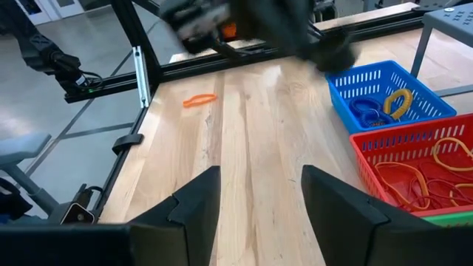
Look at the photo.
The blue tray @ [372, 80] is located 0.394 metres from the end effector's fingertips.
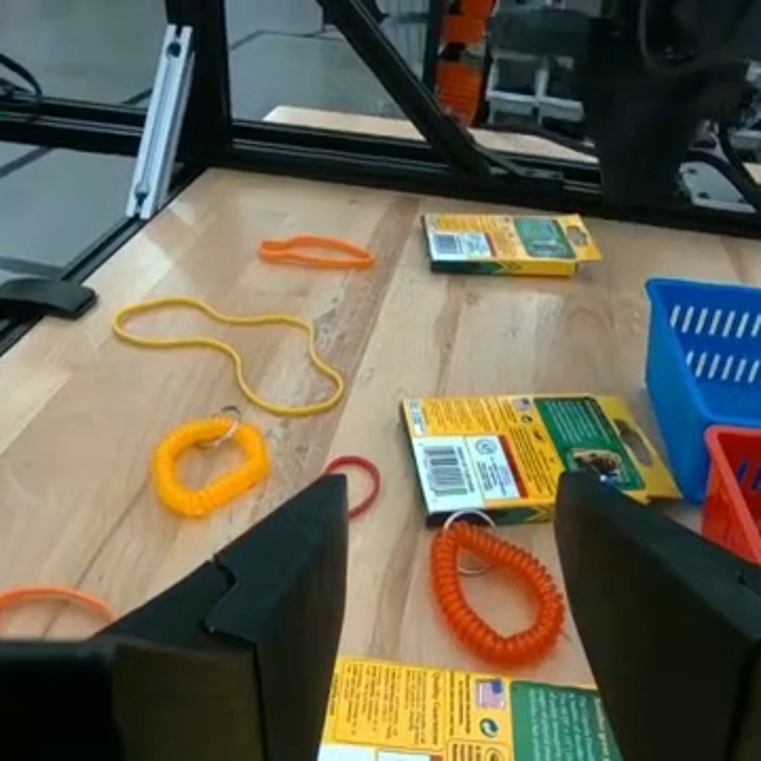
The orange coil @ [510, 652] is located 0.150 metres from the end effector's fingertips.
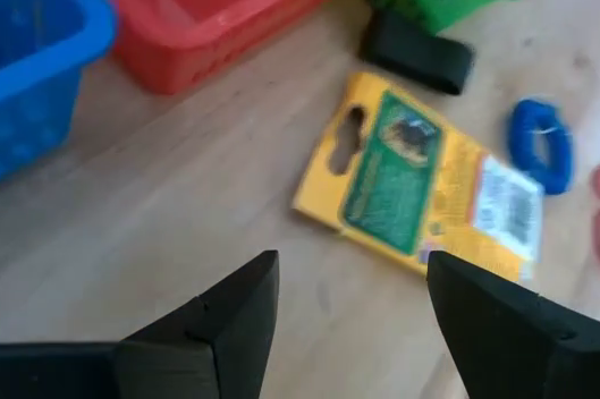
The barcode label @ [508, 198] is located 0.099 metres from the end effector's fingertips.
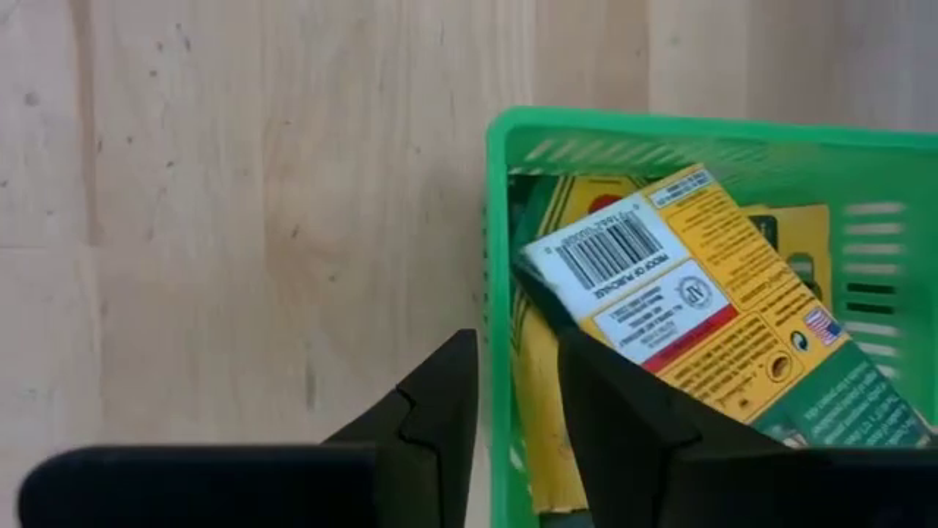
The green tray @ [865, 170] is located 0.133 metres from the end effector's fingertips.
